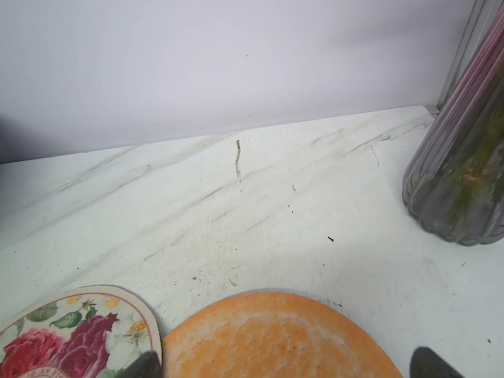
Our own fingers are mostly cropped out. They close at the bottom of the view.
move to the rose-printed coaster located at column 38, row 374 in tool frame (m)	0.191 left, 0.104 down, 0.065 forward
